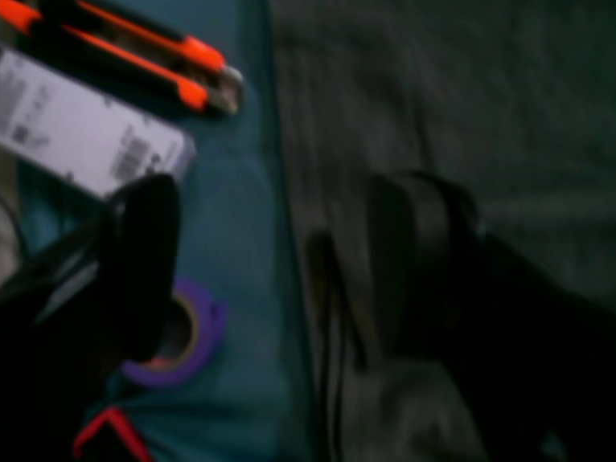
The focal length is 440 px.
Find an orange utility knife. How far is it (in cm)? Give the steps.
Pixel: (117, 41)
Opposite edges: (93, 68), (125, 8)
Apparent size = sqrt((125 - 93)^2 + (68 - 8)^2) = 68 px
Real size: about 3.5 cm
Depth = focal length * real size / apparent size = 440 * 3.5 / 68 = 22.6 cm
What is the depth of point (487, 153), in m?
0.205
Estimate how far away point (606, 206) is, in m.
0.195
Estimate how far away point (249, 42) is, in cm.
23.0
